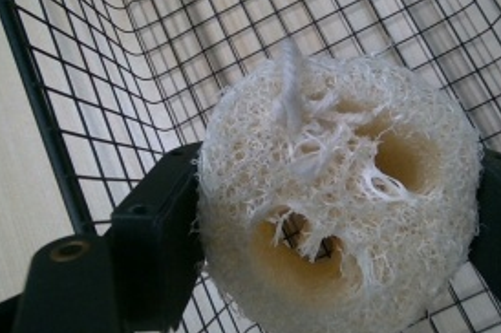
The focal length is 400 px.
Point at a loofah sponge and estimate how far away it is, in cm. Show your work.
Location: (339, 165)
Endpoints: (200, 175), (477, 227)
Apparent size = sqrt((477 - 200)^2 + (227 - 175)^2) = 282 px
Real size ≈ 5.8 cm
Distance = focal length * real size / apparent size = 400 * 5.8 / 282 = 8.2 cm
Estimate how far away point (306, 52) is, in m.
0.18
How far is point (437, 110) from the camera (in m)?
0.08
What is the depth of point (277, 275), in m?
0.08
